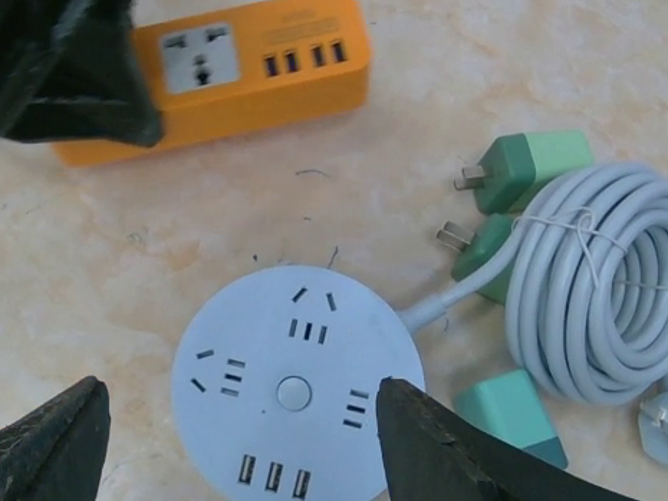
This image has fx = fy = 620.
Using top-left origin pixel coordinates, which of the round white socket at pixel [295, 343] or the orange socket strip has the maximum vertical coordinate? the round white socket
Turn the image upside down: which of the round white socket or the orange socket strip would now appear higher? the round white socket
